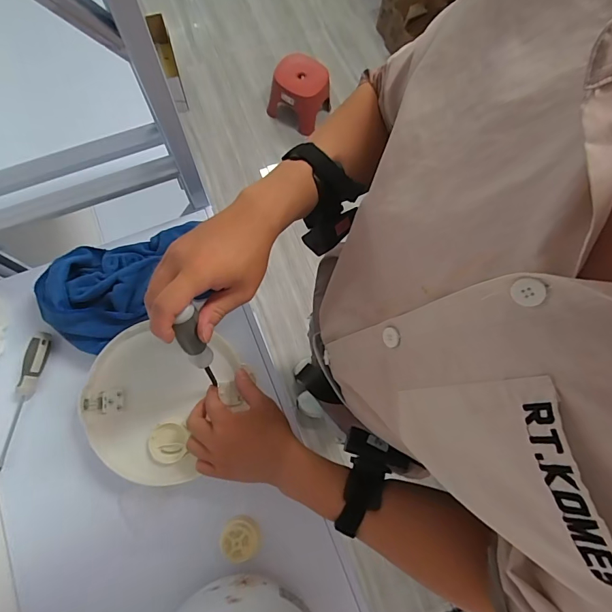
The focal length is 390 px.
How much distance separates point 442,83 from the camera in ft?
0.84

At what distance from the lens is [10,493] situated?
1.686ft

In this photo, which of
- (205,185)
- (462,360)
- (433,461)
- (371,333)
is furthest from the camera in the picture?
(205,185)

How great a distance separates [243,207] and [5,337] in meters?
0.44

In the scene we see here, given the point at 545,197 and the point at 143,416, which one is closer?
the point at 545,197

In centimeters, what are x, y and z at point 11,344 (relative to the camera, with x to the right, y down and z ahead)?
(-42.6, 5.6, 54.4)

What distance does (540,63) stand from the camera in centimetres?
21.9

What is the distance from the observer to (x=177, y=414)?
517 millimetres

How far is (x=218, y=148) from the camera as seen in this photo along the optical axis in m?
1.89

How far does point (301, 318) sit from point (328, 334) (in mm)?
1198

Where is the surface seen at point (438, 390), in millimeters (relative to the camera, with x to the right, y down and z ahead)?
(86, 55, 260)

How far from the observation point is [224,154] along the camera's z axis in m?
1.91

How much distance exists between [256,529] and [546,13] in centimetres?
55.1

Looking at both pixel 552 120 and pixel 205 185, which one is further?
pixel 205 185

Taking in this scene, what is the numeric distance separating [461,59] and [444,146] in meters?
0.06

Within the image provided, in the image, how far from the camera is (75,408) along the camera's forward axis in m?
0.54

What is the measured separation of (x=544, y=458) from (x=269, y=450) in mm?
290

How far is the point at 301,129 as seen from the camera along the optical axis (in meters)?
1.82

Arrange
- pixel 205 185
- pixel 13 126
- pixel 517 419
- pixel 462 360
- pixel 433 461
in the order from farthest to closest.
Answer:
1. pixel 205 185
2. pixel 13 126
3. pixel 433 461
4. pixel 462 360
5. pixel 517 419

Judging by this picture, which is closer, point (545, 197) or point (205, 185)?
point (545, 197)

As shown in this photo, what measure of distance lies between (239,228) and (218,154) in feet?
5.71

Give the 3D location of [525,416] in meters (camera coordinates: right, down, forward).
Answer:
(0.112, 0.057, 0.206)

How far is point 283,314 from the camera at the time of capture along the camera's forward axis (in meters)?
1.56
